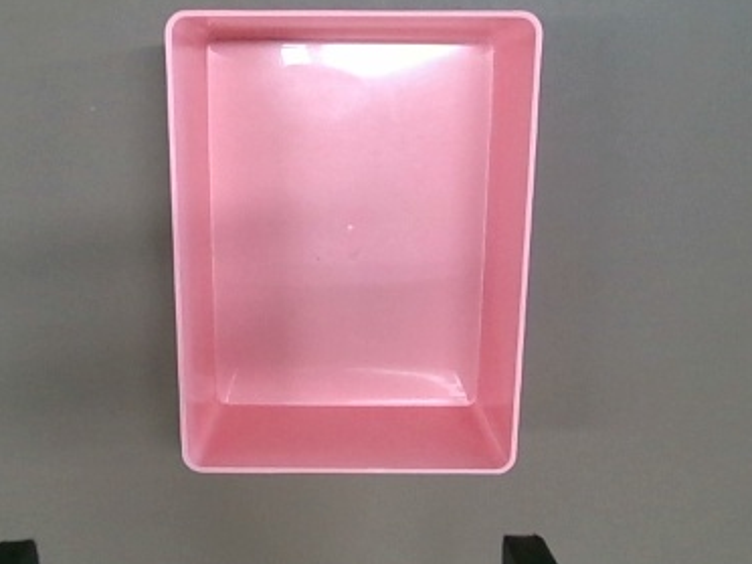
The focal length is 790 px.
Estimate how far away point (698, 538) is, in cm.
68.7
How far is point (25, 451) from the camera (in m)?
0.680
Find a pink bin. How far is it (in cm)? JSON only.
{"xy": [352, 150], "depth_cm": 61.5}
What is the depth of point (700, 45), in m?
0.590
